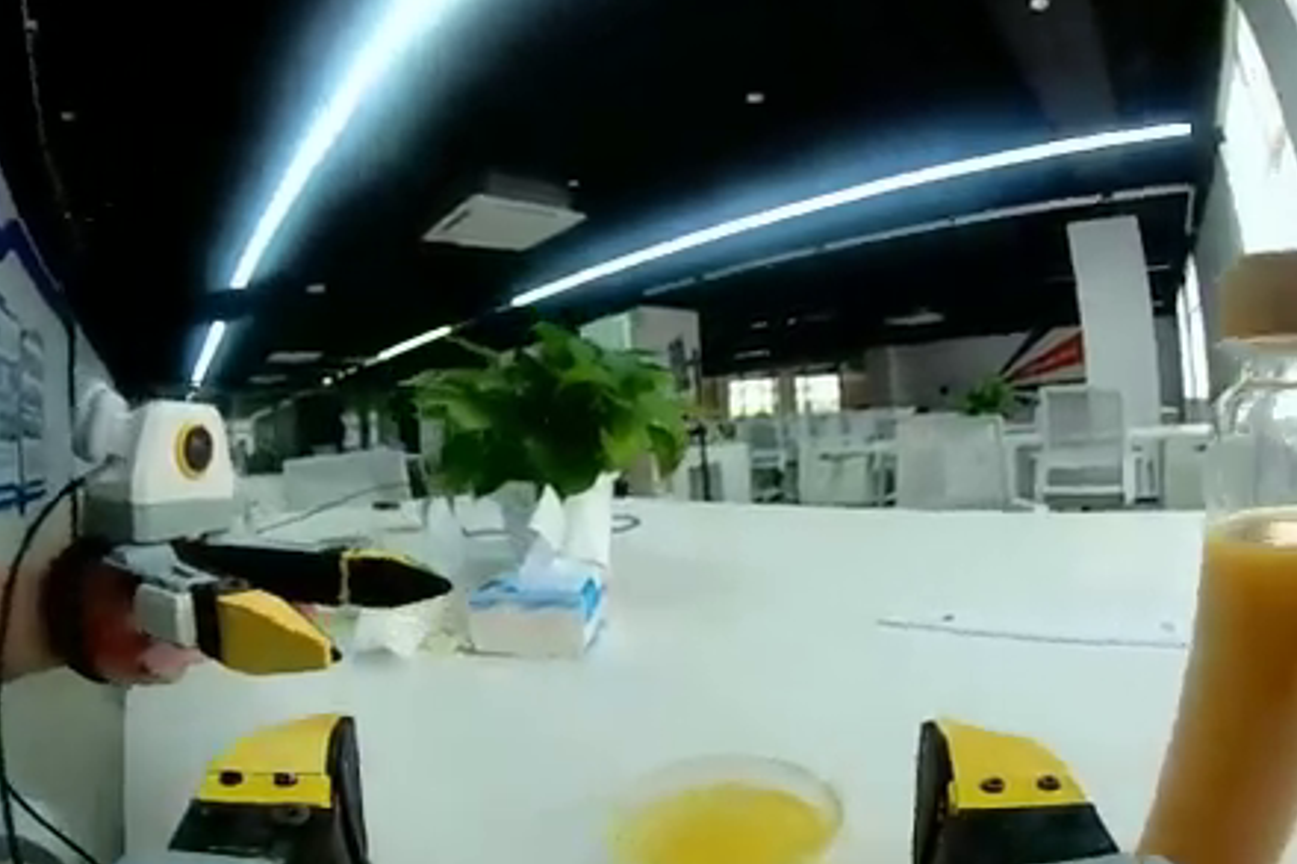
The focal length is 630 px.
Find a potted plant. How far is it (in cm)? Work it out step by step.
Position in the image: (561, 408)
Edge pixels: (510, 529), (574, 335)
Span in pixels = √((574 − 510)² + (529 − 335)²) = 204 px
Real span ≈ 24.6 cm
Distance from the camera = focal length × real span / span in pixels = 630 × 24.6 / 204 = 76.0 cm
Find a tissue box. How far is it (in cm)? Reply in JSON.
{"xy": [555, 614], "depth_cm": 48.9}
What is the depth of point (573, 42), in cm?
258.8
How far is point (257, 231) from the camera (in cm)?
391.7
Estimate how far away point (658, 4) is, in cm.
235.9
